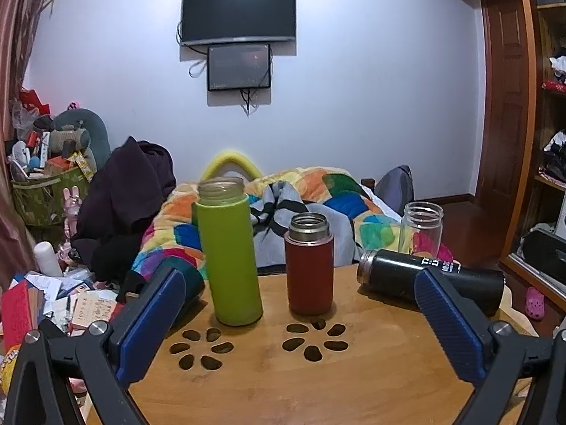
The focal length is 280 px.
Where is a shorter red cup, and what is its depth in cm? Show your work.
Pixel: (308, 265)
Edge pixels: (285, 265), (334, 264)
Size in the image = √((334 − 285)² + (265 − 264)²) = 49 px
Actual size ≈ 5.9 cm
Distance from the camera = focal length × actual size / size in the image = 280 × 5.9 / 49 = 33.7 cm
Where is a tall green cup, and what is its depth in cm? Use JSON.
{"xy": [231, 255], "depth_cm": 29.3}
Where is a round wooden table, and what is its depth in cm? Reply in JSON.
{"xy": [301, 408], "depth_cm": 19.7}
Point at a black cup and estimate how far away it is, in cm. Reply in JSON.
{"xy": [395, 276], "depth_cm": 34.3}
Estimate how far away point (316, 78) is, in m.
1.770
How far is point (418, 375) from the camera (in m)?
0.221
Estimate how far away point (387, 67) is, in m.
1.843
